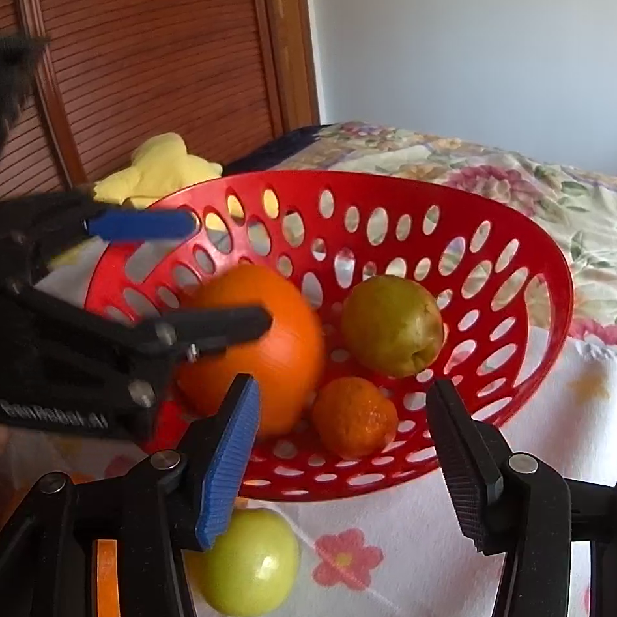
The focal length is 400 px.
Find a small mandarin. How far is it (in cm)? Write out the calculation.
Location: (356, 410)
Edges: (317, 434), (390, 400)
Size in pixels = √((390 - 317)² + (434 - 400)²) = 81 px
Actual size ≈ 3.9 cm
Distance = focal length × actual size / size in pixels = 400 × 3.9 / 81 = 19.3 cm
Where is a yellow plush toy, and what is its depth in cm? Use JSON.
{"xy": [161, 168], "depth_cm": 65.2}
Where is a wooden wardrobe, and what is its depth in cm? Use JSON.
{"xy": [125, 11], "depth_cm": 66.1}
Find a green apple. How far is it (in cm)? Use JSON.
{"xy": [253, 561], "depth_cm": 12.7}
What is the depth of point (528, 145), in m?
1.731
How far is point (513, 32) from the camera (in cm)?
143.1
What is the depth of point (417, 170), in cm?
107.9
